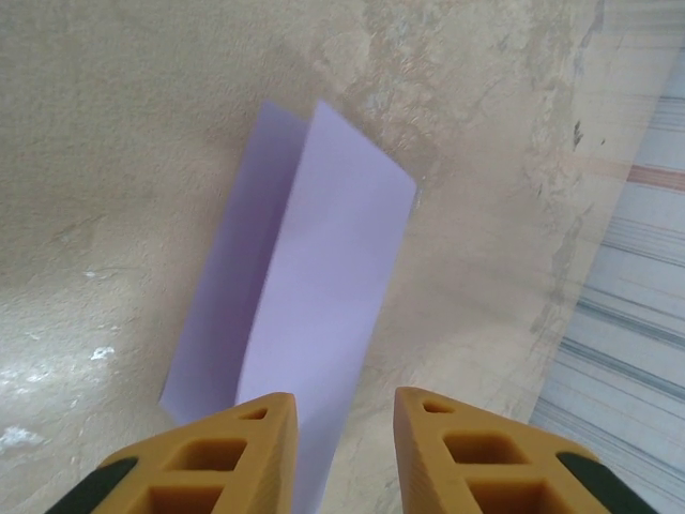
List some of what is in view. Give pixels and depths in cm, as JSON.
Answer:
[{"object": "paper", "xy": [322, 268], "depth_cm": 16.1}]

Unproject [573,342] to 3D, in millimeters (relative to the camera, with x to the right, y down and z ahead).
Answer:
(391, 146, 689)

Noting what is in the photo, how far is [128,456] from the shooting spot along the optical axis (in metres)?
0.065

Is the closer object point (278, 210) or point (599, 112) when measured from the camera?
point (278, 210)

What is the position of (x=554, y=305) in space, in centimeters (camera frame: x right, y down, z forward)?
(28.0, 6.6, 53.6)

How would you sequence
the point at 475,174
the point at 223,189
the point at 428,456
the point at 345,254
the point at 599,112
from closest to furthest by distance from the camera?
the point at 428,456 → the point at 223,189 → the point at 345,254 → the point at 475,174 → the point at 599,112

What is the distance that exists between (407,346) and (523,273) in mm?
187

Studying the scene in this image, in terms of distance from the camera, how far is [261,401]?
0.084 m

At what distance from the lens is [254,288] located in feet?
0.493

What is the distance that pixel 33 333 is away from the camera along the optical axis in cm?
10.2

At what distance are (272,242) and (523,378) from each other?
505 mm

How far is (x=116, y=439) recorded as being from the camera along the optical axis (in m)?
0.129

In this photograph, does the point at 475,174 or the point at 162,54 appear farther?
the point at 475,174

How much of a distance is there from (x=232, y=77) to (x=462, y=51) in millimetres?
127

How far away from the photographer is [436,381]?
31.3 cm

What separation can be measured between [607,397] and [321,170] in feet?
2.374

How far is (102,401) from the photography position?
0.398 ft

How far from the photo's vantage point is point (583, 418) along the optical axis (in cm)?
68.1
